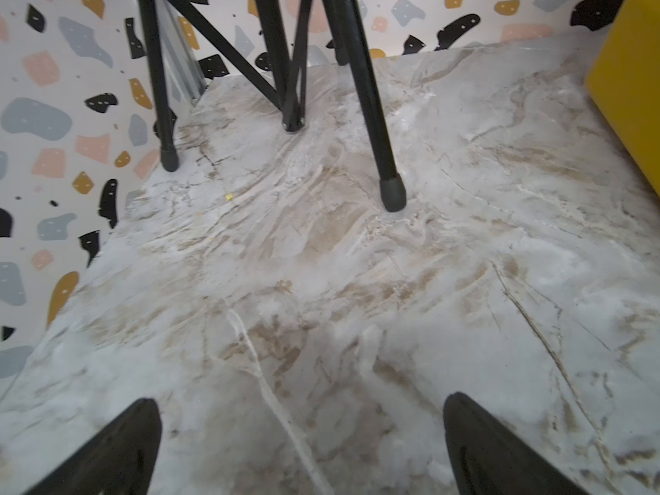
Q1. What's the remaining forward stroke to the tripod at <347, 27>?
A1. Approx. 14.7 cm.

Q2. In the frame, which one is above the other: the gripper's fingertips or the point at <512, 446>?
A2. The gripper's fingertips.

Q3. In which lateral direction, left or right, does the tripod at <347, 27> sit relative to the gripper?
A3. Right.

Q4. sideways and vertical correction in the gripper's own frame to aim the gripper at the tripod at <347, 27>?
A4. 2.8 cm to the right, 11.7 cm up.

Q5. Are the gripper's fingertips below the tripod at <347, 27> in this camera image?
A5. Yes.

